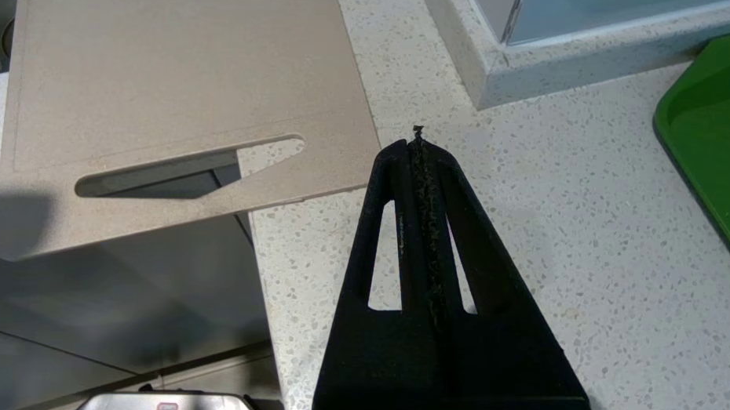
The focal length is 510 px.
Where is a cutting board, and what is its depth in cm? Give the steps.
Position in the image: (184, 64)
Edge pixels: (10, 75), (358, 75)
Apparent size = 358 - 10 = 348 px
True size ≈ 26.6 cm
Distance from the camera = focal length × true size / apparent size = 510 × 26.6 / 348 = 39.0 cm
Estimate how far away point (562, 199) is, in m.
0.339
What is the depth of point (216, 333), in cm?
88.5
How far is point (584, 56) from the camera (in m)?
0.352
